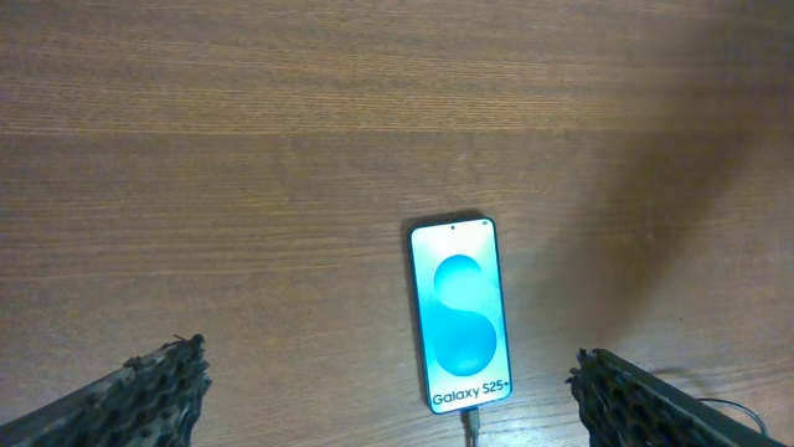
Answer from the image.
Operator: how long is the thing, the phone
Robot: 15.4cm
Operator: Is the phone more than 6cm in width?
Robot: yep
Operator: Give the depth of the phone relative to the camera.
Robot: 32.9cm
